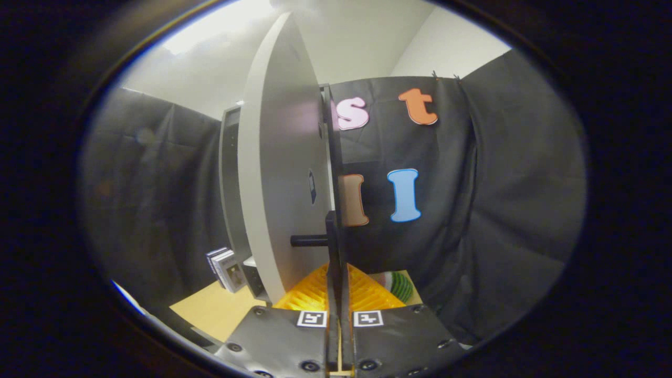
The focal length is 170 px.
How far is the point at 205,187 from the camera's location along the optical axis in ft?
2.862

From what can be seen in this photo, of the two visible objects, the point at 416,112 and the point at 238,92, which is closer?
the point at 416,112

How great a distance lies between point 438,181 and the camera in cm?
76.6

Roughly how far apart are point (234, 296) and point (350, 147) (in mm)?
1114

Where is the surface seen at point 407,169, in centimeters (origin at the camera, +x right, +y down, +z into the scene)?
(32.9, -14.8, 80.3)

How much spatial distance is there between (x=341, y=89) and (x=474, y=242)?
128.7cm

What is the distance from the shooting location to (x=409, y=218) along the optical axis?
0.830m

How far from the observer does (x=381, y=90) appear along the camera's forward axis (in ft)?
2.527

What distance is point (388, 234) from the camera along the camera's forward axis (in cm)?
86.9

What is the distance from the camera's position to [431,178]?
77.5cm

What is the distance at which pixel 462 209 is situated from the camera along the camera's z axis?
74.3 cm

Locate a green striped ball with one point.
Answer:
[400,285]

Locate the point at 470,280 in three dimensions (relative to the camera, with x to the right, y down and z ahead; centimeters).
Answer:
(82.1, 61.0, 72.0)

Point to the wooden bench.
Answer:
(210,310)

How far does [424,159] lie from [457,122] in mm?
327

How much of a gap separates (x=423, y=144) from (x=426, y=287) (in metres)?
0.983

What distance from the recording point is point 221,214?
3.185ft
